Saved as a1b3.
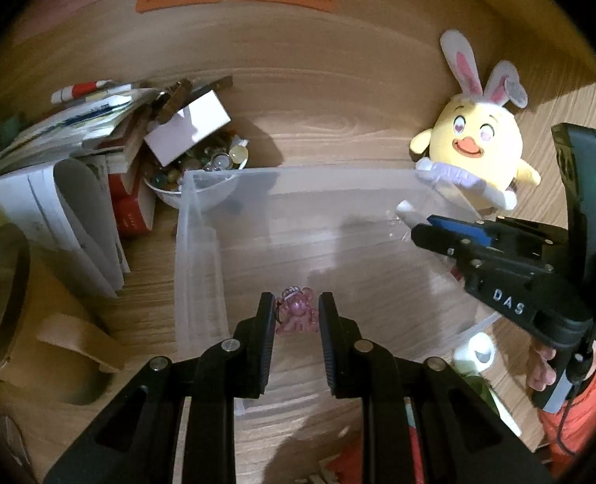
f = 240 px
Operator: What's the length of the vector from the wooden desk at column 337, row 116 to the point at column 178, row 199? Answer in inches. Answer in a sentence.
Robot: They're about 8.9 in apart.
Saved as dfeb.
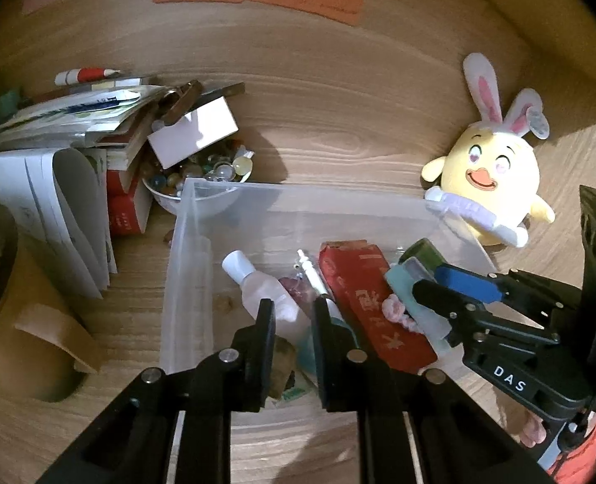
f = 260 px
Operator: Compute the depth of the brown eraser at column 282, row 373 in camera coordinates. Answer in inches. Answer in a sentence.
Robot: It's about 5.1 in away.
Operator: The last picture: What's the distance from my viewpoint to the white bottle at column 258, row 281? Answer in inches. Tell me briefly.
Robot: Approximately 7.6 in.
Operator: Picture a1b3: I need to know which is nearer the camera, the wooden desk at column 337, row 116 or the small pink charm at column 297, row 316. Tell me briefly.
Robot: The small pink charm, it seems.
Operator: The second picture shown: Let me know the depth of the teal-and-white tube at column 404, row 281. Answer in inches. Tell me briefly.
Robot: Looks like 7.7 in.
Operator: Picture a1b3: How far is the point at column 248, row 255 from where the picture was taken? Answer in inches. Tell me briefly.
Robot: Roughly 8.5 in.
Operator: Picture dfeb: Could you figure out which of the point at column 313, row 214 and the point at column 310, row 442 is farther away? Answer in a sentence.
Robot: I'd go with the point at column 313, row 214.
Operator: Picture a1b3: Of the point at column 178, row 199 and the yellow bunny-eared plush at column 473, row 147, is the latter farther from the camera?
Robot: yes
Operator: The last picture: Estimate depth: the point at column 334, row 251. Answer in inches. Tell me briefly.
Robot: Estimated at 8.7 in.
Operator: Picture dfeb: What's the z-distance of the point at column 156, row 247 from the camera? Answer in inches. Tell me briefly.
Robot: 8.5 in from the camera.
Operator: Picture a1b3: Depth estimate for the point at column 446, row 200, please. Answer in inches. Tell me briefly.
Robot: Roughly 9.0 in from the viewpoint.
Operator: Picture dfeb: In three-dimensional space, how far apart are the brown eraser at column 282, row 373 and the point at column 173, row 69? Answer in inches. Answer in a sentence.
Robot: The distance is about 11.0 in.
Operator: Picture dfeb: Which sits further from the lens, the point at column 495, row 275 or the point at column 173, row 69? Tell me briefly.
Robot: Farther: the point at column 173, row 69
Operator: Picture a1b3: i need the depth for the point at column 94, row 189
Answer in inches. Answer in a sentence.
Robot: I'd estimate 4.9 in.
